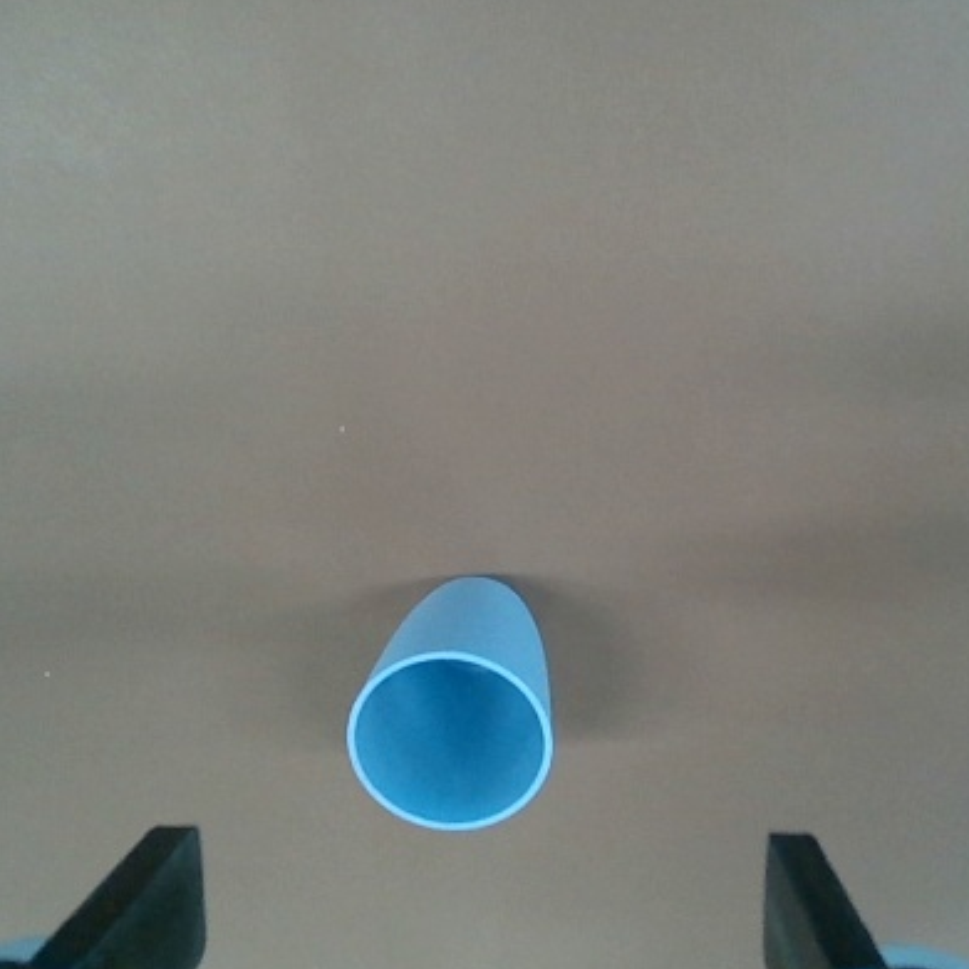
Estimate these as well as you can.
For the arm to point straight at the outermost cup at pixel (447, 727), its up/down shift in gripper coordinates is 7.1 cm down.
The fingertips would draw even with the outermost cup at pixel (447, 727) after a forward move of 26.4 cm.
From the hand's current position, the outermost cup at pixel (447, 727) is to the left.
